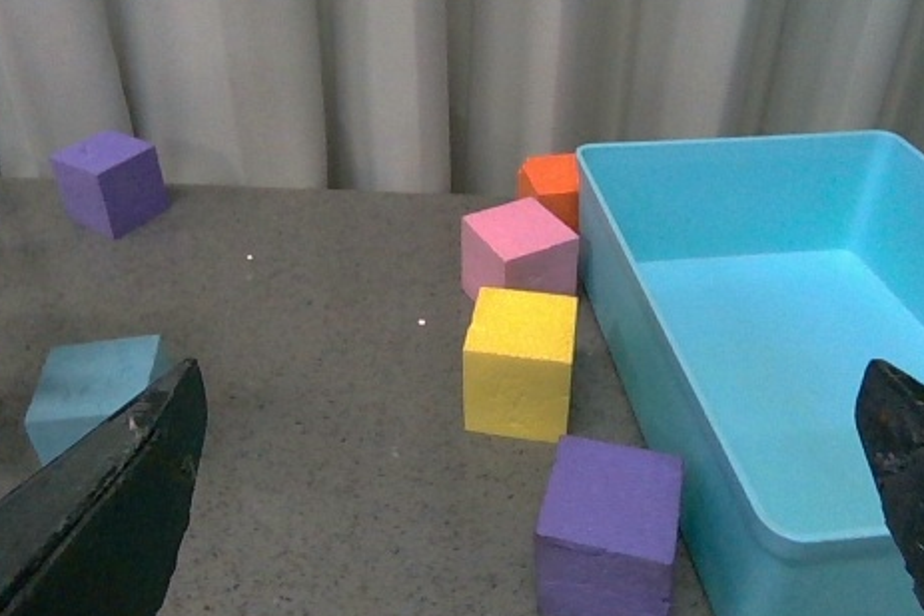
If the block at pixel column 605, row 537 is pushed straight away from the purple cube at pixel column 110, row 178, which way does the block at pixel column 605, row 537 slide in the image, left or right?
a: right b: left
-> a
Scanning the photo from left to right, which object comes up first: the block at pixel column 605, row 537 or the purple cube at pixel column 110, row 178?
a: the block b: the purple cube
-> b
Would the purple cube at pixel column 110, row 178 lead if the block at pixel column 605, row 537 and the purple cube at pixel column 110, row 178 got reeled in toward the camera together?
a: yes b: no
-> b
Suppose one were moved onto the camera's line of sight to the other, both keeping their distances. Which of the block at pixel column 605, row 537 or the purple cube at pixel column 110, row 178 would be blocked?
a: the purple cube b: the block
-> a
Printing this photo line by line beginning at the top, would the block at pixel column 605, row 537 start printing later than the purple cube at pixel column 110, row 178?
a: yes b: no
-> a
